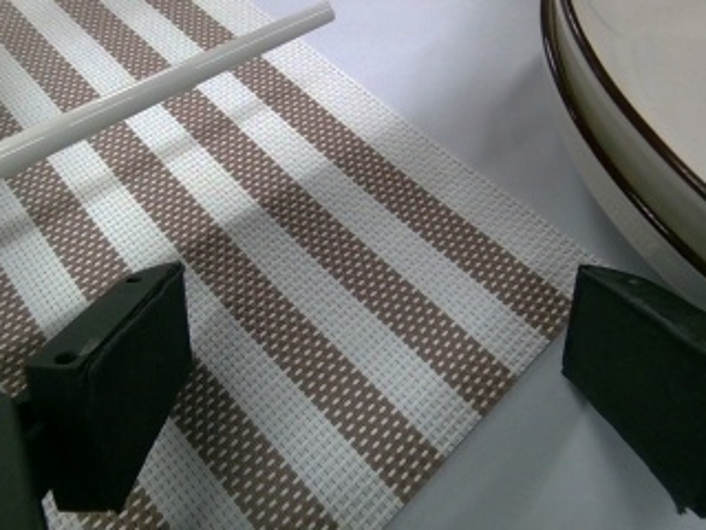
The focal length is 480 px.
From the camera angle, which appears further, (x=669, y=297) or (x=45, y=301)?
(x=45, y=301)

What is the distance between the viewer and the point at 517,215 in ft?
0.392

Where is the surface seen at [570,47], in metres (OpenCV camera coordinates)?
(0.042, -0.042, 0.094)

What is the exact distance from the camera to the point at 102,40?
148 millimetres

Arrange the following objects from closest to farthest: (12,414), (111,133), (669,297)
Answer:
1. (12,414)
2. (669,297)
3. (111,133)

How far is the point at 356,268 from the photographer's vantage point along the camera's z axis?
11.1cm

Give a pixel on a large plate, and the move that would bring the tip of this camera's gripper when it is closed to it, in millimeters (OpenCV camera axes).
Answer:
[685,133], offset (78, -40, 8)

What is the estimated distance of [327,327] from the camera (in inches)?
4.08

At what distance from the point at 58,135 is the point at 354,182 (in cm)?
6.8

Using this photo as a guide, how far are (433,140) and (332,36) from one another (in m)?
0.052

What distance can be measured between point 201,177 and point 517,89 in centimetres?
9.4

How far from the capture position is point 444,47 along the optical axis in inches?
5.90

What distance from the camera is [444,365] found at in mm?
101

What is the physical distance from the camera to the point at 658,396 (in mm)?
67

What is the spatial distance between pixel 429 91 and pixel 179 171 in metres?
0.074

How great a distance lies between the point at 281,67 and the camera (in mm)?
143

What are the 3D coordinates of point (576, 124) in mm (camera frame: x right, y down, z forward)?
(43, -27, 93)

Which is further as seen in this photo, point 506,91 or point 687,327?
point 506,91
